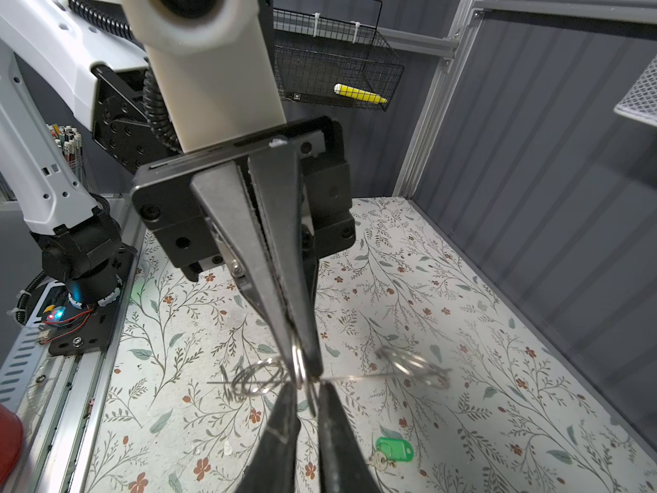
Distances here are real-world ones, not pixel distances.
The spot at [9, 205] and the spot at [530, 389] are 41.2 inches apart.
The spot at [483, 470] and the spot at [385, 220] sit about 20.4 inches from each other.
The camera's distance to the spot at [530, 389] is greater than its distance to the spot at [483, 470] by 3.9 inches.
From where the picture was taken, the spot at [385, 220] is about 30.2 inches away.
Seen from the camera, the spot at [371, 215] lies further off than the spot at [141, 385] by about 16.5 inches.
The spot at [382, 378] has a depth from the camera of 17.0 inches.
